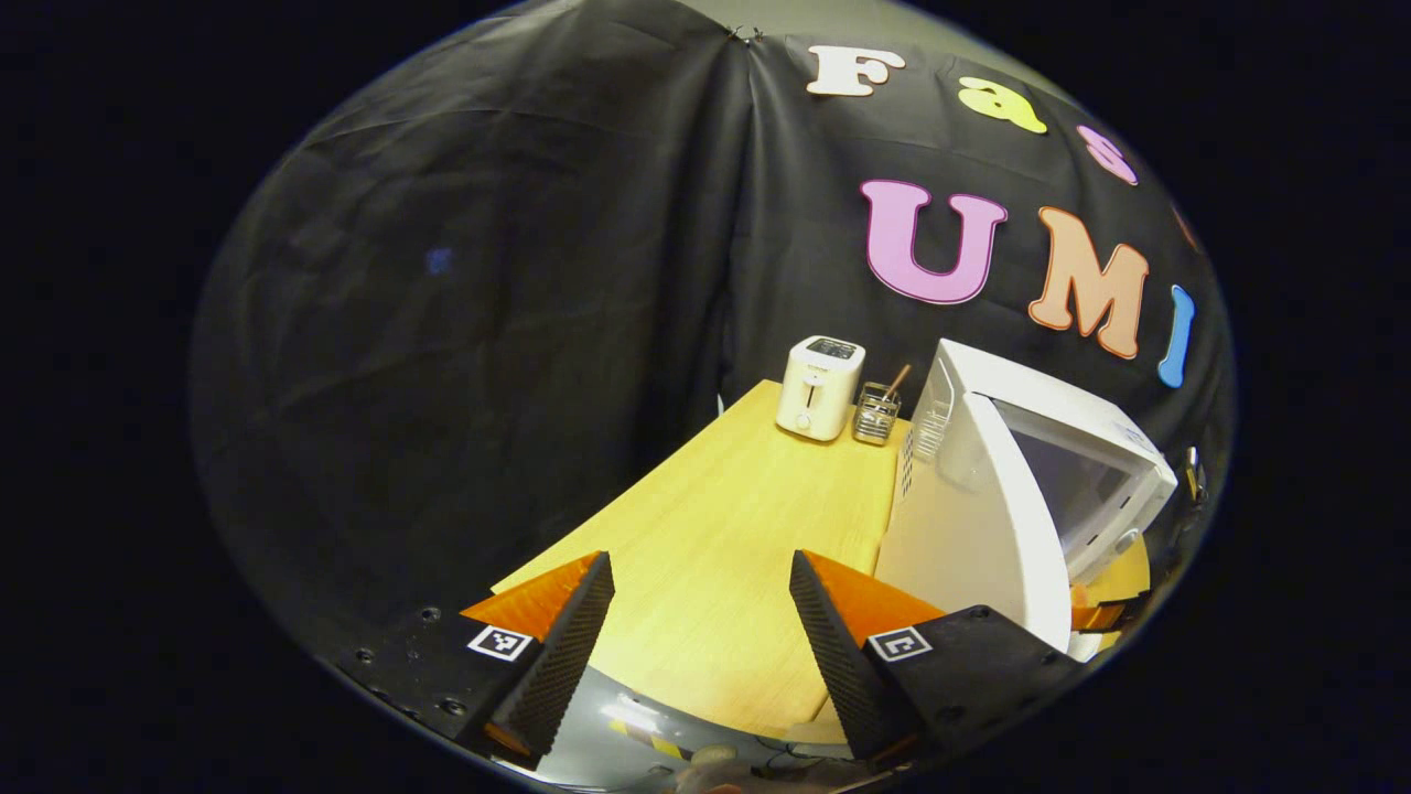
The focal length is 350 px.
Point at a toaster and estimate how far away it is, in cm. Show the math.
Pixel: (818, 386)
Edges: (783, 378), (853, 397)
Size in pixels = √((853 - 783)² + (397 - 378)²) = 73 px
Real size ≈ 12.5 cm
Depth = focal length × real size / size in pixels = 350 × 12.5 / 73 = 59.9 cm
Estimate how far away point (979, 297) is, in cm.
52.7
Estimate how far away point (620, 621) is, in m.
0.269
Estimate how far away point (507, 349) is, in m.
0.399
